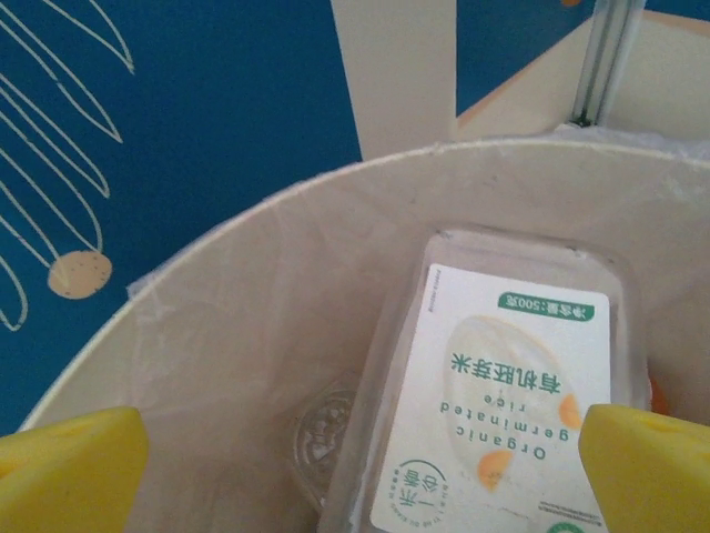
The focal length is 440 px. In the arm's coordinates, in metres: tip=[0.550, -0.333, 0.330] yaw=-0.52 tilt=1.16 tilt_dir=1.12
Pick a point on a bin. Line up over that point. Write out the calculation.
Bin: at (245, 301)
Spot straight below the gripper: (387, 480)
Offset right in the picture ≈ -0.048 m
Offset up in the picture ≈ 0.062 m
Picture right, in the arm's axes = (cos(yaw), sin(yaw)) = (cos(-0.52), sin(-0.52)) = (0.868, -0.497)
Picture up, in the arm's axes = (-sin(yaw), cos(yaw)) = (0.497, 0.868)
Move = offset right * picture right + offset up * picture up = -0.048 * (0.868, -0.497) + 0.062 * (0.497, 0.868) = (-0.011, 0.078) m
Target = tip + move = (0.550, -0.333) + (-0.011, 0.078) = (0.539, -0.255) m
Length of the move = sqrt((-0.011)^2 + 0.078^2) = 0.079 m
Lined up already (within 0.02 m)? 0.079 >= 0.02, so no
